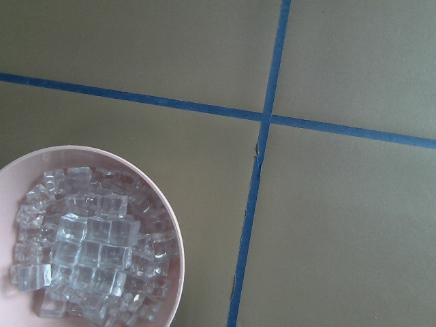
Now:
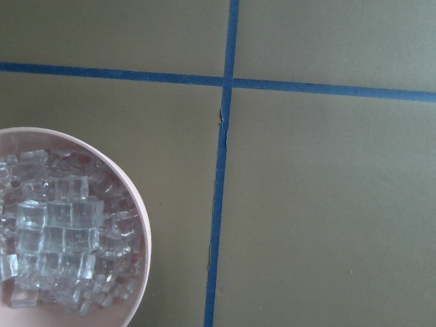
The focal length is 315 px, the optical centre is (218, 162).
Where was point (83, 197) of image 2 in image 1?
[121, 216]
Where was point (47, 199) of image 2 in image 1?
[87, 214]
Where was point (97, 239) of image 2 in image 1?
[130, 258]
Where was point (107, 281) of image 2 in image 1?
[135, 300]
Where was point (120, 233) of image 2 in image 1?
[153, 254]
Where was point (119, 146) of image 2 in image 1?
[157, 169]
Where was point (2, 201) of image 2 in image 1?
[44, 211]
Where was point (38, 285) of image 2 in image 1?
[67, 297]
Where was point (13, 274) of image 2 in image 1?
[46, 283]
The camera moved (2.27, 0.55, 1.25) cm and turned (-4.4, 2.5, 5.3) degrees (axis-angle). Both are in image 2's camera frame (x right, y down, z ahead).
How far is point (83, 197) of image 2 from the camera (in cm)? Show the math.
Same point in image 1: (121, 216)
Lens distortion: small
Corrected for the turn = (121, 216) rotated by (4.4, -2.5, -5.3) degrees = (111, 201)
Parallax in x = 111 − 83 = 28 px
Pixels from centre = 111 − 218 = -107 px
Depth = (focal length × move right − pixels from centre × move ahead) ÷ parallax = (315 × 2.27 − (-107) × 1.25) ÷ 28 = (715.05 − (-133.75)) ÷ 28 = 848.8 ÷ 28 = 30.3 cm
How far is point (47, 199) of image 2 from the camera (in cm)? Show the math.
Same point in image 1: (87, 214)
Lens distortion: small
Corrected for the turn = (87, 214) rotated by (4.4, -2.5, -5.3) degrees = (77, 203)
Parallax in x = 77 − 47 = 30 px
Pixels from centre = 77 − 218 = -141 px
Depth = (focal length × move right − pixels from centre × move ahead) ÷ parallax = (315 × 2.27 − (-141) × 1.25) ÷ 30 = (715.05 − (-176.25)) ÷ 30 = 891.3 ÷ 30 = 29.7 cm
